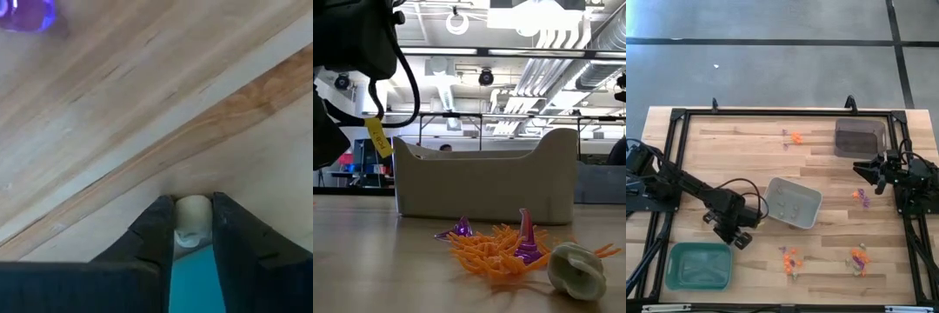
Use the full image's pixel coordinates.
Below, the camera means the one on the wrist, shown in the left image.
Input: Guess how far the small pale trinket at <189, 216> is from the lens. Use centimetres. Answer in JSON.
Output: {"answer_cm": 10.0}
Input: distance from camera to the spot at pixel <51, 177> in centimetres? Answer in JSON.
Output: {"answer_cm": 9.2}
Input: At what distance from the camera does the spot at pixel <216, 163> appear in centimetres? Answer in JSON.
Output: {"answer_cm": 9.6}
Input: Q: distance between the spot at pixel <226, 112> and the small pale trinket at <189, 216> in centimetres? Answer in JSON.
Output: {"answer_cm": 3.9}
Input: By how much does the camera's distance to the spot at pixel <305, 149> exceed its distance to the spot at pixel <77, 84> in centimetres? Answer in JSON.
Output: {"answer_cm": 2.5}
Input: What is the true 3D distance from the spot at pixel <216, 163> to the spot at pixel <51, 177> in centimetres? Answer in JSON.
Output: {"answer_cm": 5.5}
